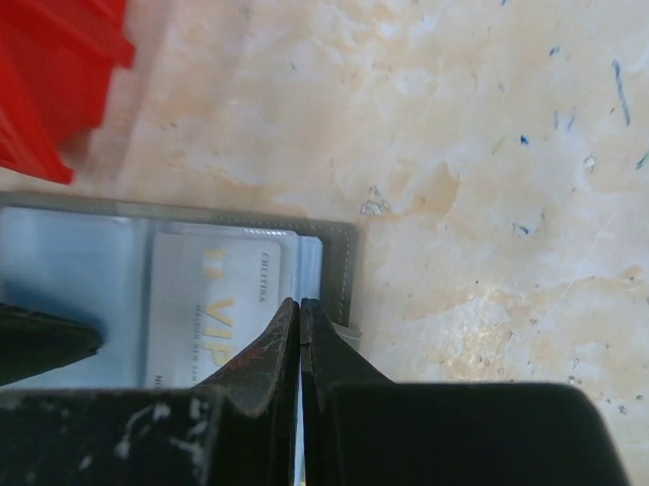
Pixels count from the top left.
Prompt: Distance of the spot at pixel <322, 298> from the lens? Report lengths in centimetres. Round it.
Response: Estimated at 18 cm.

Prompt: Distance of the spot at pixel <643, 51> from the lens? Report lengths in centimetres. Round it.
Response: Estimated at 17 cm.

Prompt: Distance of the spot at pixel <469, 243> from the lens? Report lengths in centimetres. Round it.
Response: Estimated at 17 cm.

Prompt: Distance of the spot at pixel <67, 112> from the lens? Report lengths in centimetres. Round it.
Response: Estimated at 16 cm.

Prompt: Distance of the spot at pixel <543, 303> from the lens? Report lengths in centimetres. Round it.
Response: Estimated at 17 cm.

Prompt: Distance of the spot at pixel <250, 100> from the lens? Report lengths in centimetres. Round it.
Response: Estimated at 18 cm.

